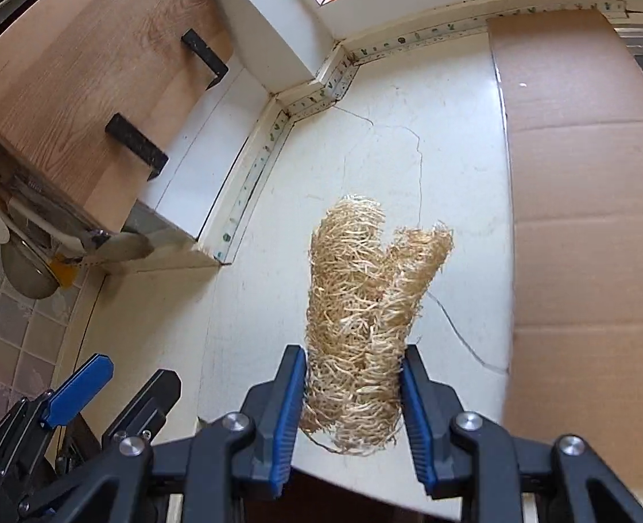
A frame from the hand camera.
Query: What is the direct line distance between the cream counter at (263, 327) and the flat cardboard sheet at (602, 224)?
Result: 0.303 m.
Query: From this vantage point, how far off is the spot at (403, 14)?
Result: 0.409 m.
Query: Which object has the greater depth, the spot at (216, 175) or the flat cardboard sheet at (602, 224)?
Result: The spot at (216, 175).
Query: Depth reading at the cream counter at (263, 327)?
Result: 0.336 m.
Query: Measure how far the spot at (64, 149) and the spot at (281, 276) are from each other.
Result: 0.246 m.
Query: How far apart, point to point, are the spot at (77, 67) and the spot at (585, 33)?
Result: 0.523 m.
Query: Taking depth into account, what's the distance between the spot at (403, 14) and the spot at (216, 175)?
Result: 0.350 m.
